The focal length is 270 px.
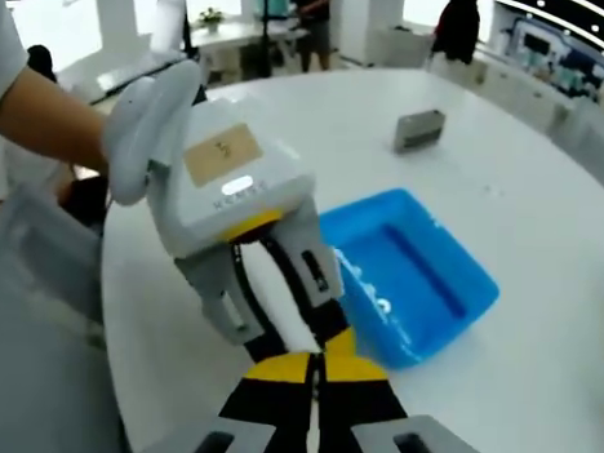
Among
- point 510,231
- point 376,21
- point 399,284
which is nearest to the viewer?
point 399,284

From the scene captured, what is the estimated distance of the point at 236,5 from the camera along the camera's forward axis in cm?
305.7

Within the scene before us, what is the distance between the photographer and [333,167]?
0.43 m

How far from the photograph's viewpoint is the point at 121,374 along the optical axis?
20.2 centimetres

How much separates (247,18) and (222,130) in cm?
454.1

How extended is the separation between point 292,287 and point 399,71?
1.05m

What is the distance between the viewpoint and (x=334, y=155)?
0.45 meters

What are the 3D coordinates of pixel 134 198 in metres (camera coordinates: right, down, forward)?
(-0.062, -0.010, 0.088)

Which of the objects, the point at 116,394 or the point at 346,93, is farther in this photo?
the point at 346,93

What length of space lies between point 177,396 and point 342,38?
4715 mm

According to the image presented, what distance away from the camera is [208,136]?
0.296ft

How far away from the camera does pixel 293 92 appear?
2.213 feet

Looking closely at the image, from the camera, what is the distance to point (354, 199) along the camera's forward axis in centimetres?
37.6

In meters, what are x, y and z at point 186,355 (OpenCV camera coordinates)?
(-0.112, 0.124, 0.226)

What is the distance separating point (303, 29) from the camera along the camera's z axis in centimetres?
192.5

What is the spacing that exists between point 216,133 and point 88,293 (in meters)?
0.34

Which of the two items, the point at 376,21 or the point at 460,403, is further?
the point at 376,21

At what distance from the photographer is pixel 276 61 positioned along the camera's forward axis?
82.72 inches

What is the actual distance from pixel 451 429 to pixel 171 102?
304 millimetres

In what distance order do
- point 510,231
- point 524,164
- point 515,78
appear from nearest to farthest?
point 510,231
point 524,164
point 515,78

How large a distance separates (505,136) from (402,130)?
0.41 m

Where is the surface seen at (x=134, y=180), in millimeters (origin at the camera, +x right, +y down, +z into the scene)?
(-59, -16, 82)

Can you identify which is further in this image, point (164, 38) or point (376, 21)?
point (376, 21)
